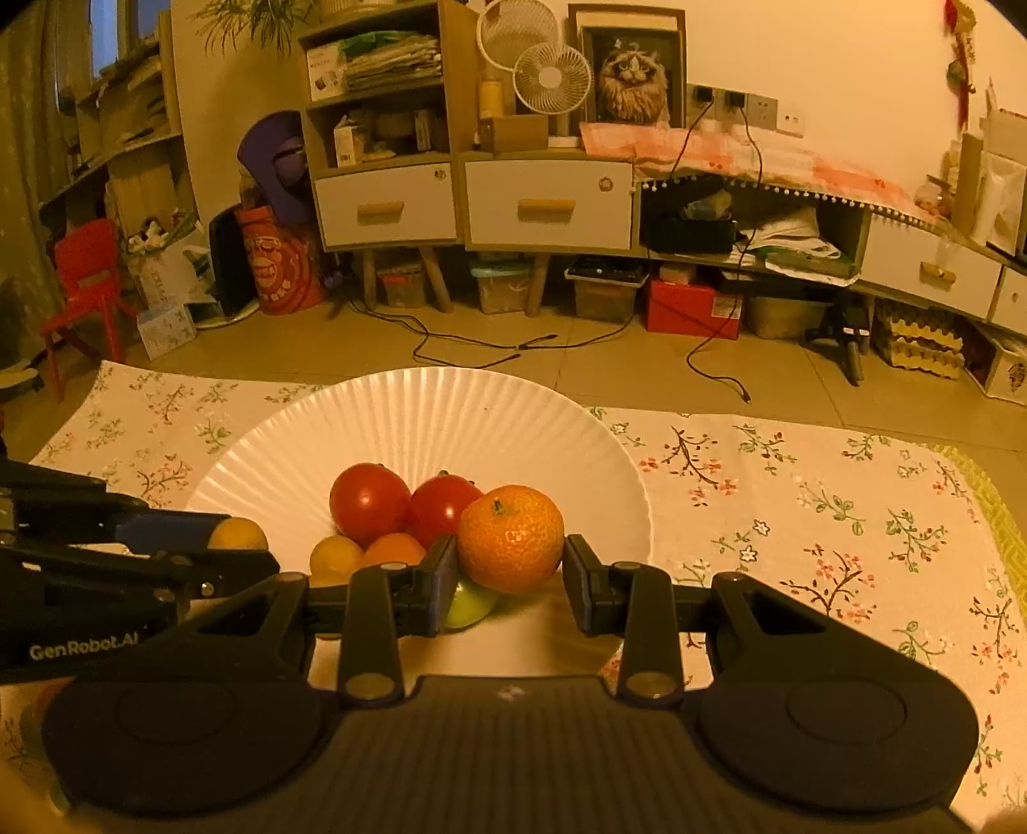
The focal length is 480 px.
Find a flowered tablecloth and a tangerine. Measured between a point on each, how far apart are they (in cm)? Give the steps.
Flowered tablecloth: at (803, 514), depth ≈ 21.1 cm
Tangerine: at (511, 537), depth ≈ 14.0 cm
Gap across the image ≈ 15.2 cm
Depth gap = 21.1 − 14.0 = 7.1 cm
Total distance = √(gap across the image² + depth gap²) = √(15.2² + 7.1²) = 16.8 cm
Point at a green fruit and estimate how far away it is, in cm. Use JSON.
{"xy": [472, 604], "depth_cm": 16.2}
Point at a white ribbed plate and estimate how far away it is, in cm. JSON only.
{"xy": [418, 417], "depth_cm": 25.2}
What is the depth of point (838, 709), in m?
0.040
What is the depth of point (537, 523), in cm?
14.3
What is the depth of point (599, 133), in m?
0.869
